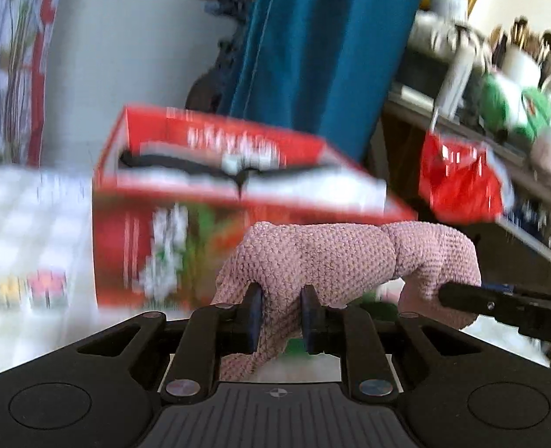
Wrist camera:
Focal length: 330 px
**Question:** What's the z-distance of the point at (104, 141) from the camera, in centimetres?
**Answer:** 178.6 centimetres.

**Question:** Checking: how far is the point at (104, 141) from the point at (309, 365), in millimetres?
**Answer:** 1966 millimetres.

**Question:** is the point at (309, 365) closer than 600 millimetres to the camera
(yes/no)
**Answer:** Yes.

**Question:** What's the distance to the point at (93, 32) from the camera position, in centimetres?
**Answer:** 137.4 centimetres.

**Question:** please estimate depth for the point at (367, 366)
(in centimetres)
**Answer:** 6.7 centimetres.

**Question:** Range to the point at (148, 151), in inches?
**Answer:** 11.2 inches.

